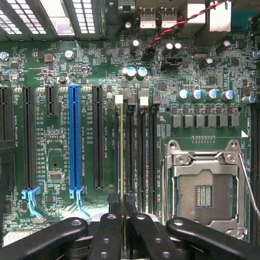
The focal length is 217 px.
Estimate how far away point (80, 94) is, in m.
0.195
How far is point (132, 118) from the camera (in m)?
0.193
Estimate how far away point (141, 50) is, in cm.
19.3
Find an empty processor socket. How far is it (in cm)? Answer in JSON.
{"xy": [204, 190], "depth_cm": 19.7}
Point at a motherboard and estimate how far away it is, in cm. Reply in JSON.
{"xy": [50, 65], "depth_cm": 19.5}
